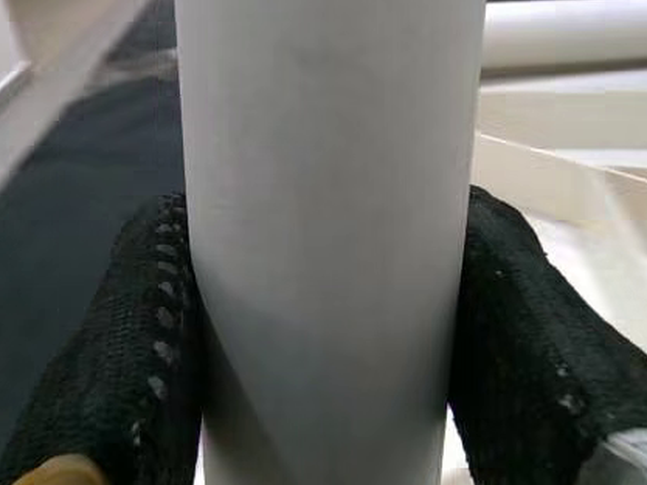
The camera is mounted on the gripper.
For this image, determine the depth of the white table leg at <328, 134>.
61mm
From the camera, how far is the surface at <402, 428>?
79mm
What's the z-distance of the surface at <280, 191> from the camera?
63mm
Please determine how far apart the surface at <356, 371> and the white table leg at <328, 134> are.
27mm
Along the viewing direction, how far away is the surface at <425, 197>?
66mm
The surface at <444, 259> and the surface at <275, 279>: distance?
19mm
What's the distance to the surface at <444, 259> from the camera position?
71mm
